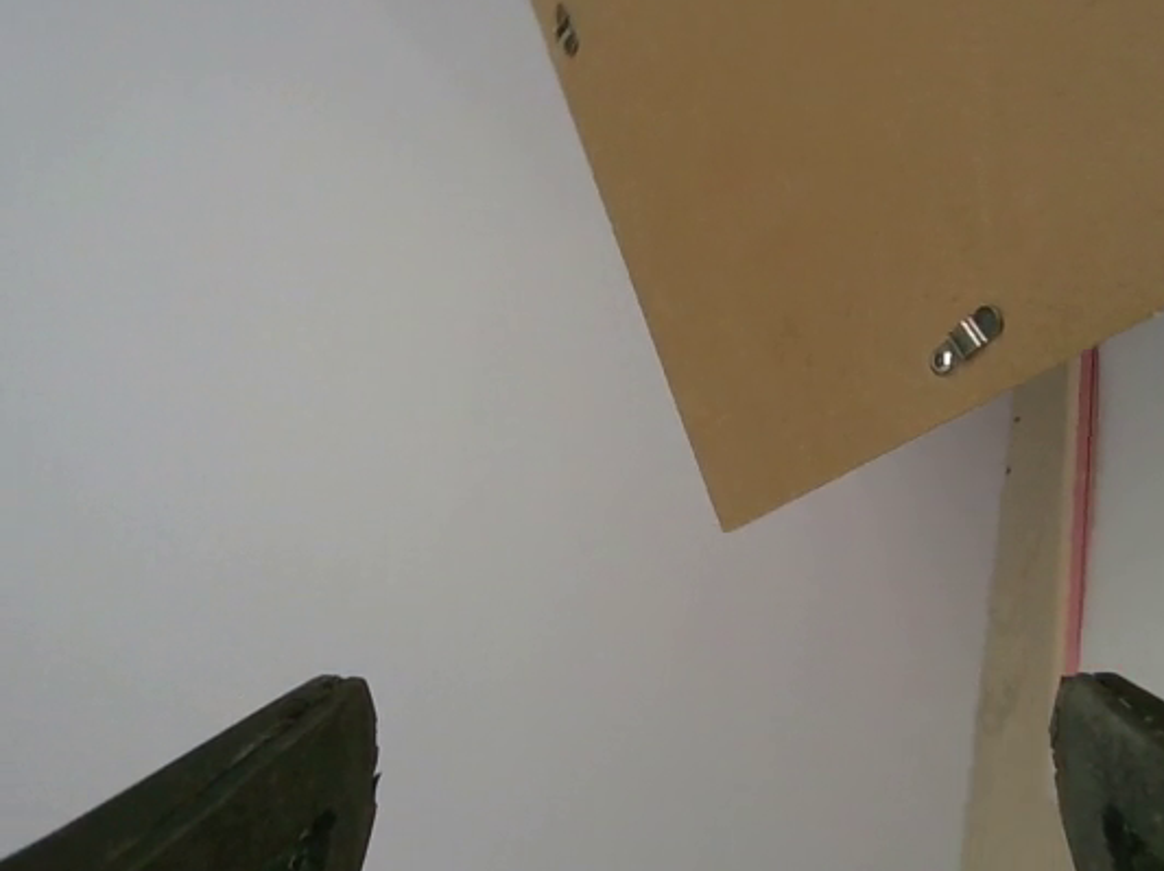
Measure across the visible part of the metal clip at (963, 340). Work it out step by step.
Physical span ≈ 2.1 cm
Edge pixels: (931, 365), (999, 314)
Span in pixels = √((999 - 931)² + (365 - 314)²) = 85 px
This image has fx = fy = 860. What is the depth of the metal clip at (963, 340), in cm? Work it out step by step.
Distance = focal length · physical span / span in pixels = 860 · 2.1 / 85 = 21.2 cm
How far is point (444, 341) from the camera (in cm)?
59.3
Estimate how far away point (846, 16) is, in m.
0.22
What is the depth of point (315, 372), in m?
0.54
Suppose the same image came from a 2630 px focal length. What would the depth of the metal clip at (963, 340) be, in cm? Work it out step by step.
Distance = focal length · physical span / span in pixels = 2630 · 2.1 / 85 = 65.0 cm
